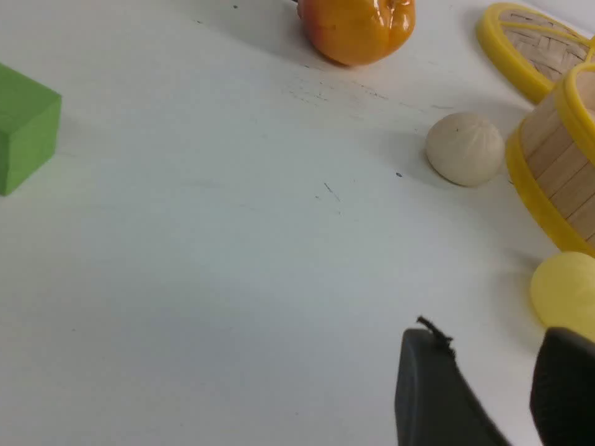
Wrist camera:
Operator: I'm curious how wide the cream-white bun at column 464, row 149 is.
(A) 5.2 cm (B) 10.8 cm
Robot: (A) 5.2 cm
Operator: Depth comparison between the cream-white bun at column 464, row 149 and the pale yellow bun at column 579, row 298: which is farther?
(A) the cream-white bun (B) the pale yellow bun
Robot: (A) the cream-white bun
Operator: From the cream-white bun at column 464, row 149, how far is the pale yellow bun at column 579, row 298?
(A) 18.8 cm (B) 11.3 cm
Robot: (B) 11.3 cm
